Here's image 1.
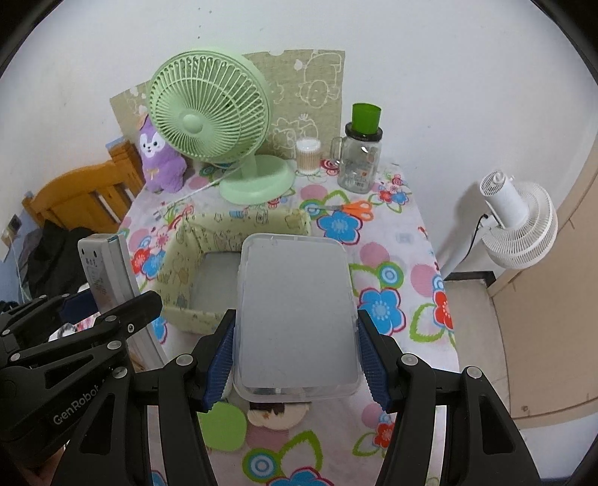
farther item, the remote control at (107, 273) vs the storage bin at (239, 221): The storage bin
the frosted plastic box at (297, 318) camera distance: 10.0 centimeters
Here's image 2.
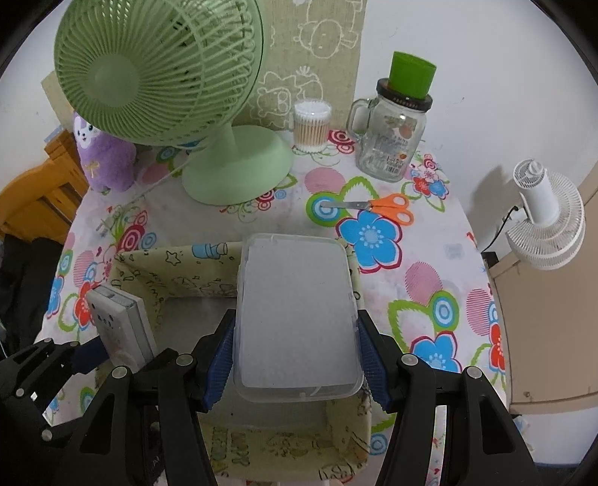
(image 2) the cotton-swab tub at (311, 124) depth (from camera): 31.0 centimeters
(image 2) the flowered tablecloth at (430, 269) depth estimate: 25.6 centimeters
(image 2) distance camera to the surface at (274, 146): 33.2 centimeters
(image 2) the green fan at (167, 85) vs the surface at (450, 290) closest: The green fan at (167, 85)
